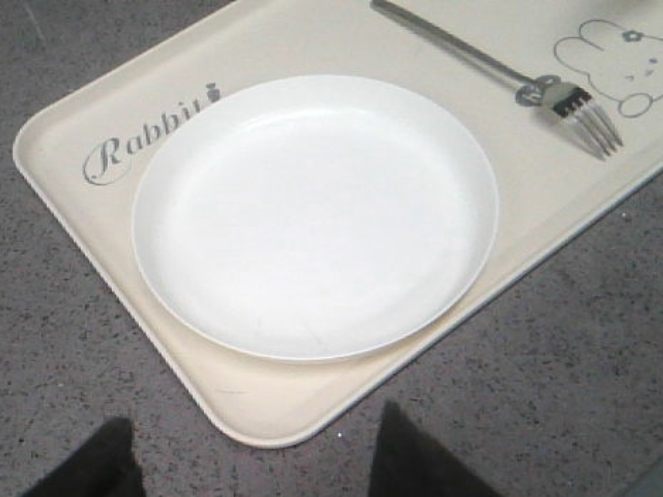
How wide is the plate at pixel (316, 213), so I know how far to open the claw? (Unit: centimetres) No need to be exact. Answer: 18 cm
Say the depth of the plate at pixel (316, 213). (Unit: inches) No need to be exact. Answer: 14 in
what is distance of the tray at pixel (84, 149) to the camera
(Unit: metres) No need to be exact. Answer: 0.42 m
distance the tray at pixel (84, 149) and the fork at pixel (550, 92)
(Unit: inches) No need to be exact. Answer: 11 in
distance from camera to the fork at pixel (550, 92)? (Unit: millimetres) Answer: 387 mm
